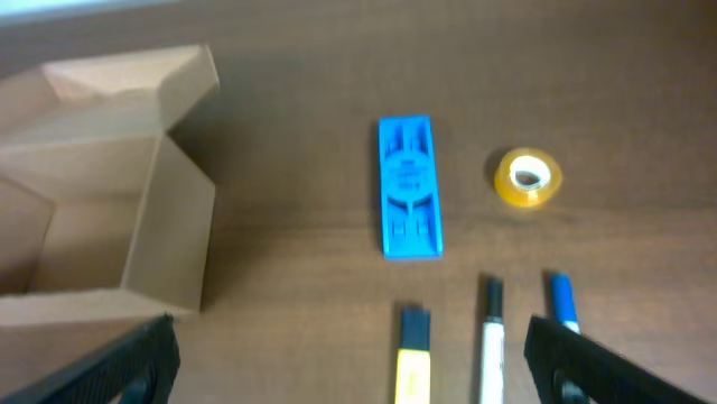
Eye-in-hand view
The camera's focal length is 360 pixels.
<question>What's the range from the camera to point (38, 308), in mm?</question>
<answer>275 mm</answer>
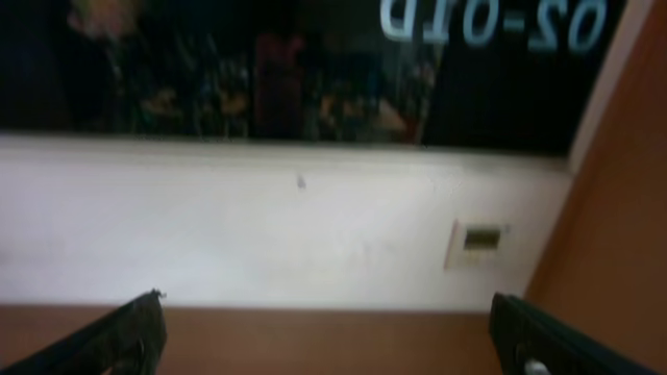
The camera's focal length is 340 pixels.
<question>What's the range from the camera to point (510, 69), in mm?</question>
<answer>649 mm</answer>
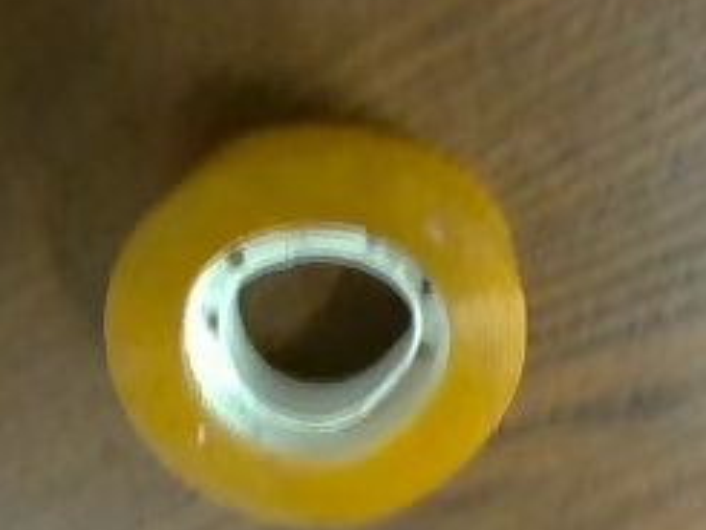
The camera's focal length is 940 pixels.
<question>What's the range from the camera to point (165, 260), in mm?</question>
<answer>123 mm</answer>
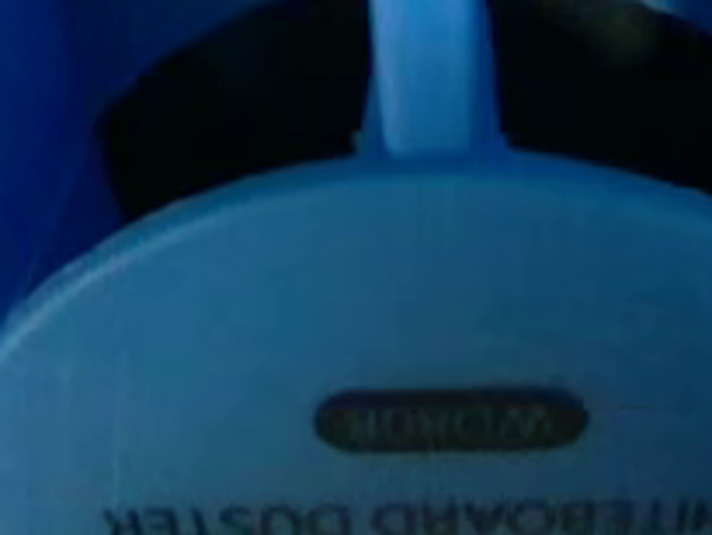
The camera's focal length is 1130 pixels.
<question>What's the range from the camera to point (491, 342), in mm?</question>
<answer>55 mm</answer>
